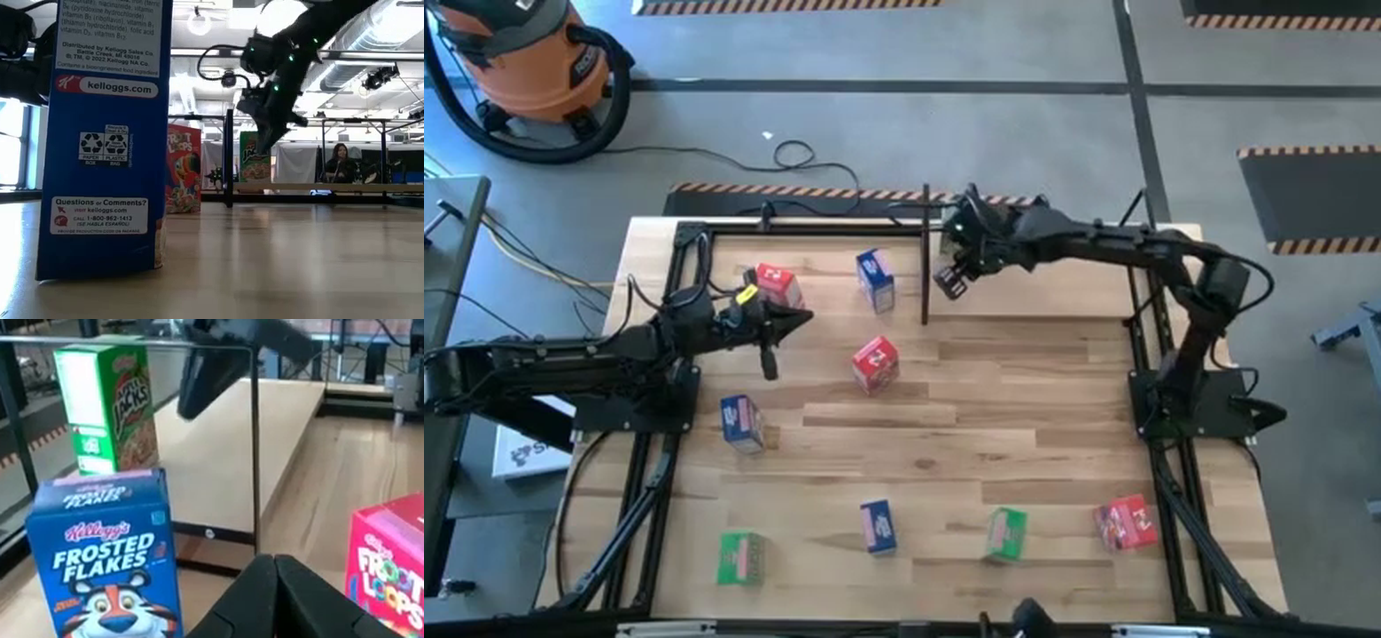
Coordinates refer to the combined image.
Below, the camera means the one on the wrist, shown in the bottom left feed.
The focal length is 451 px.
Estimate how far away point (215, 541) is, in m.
0.378
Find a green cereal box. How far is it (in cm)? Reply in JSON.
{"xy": [108, 404], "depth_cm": 37.2}
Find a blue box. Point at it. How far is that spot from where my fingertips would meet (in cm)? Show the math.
Where the fingertips would meet: pixel (278, 577), depth ≈ 11.0 cm
Blue box: pixel (108, 565), depth ≈ 24.0 cm
Forward = object depth - fingertip depth = 24.0 - 11.0 = 13.0 cm
Right of the fingertips ≈ -7.9 cm
Down from the fingertips ≈ 1.6 cm
Straight-line distance = sqrt(forward^2 + right^2 + down^2) = sqrt(13.0^2 + (-7.9)^2 + 1.6^2) = 15.3 cm
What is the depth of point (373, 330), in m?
1.595
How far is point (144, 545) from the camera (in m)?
0.238
